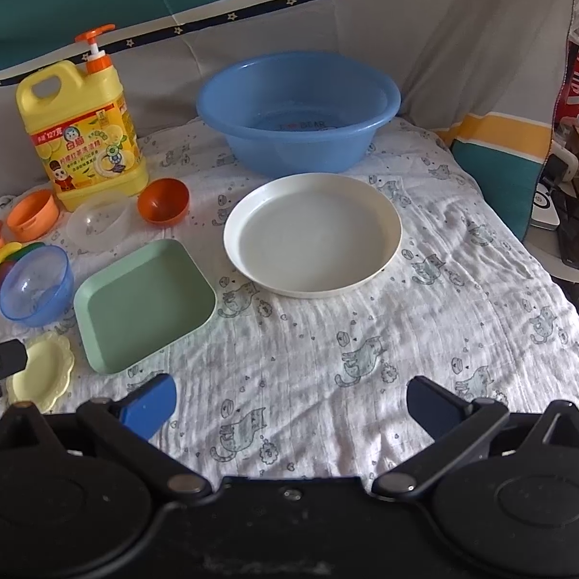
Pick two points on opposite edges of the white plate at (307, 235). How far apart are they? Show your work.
Actual span ≈ 18.5 cm
Edge pixels: (223, 235), (400, 235)
Span in the image = 400 − 223 = 177 px
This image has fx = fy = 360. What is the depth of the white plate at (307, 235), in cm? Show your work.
Depth = focal length × actual span / span in the image = 360 × 18.5 / 177 = 37.6 cm
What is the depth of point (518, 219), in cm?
42.9
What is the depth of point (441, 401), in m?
0.10
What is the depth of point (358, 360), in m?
0.29
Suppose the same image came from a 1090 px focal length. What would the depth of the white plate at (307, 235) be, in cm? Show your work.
Depth = focal length × actual span / span in the image = 1090 × 18.5 / 177 = 113.9 cm
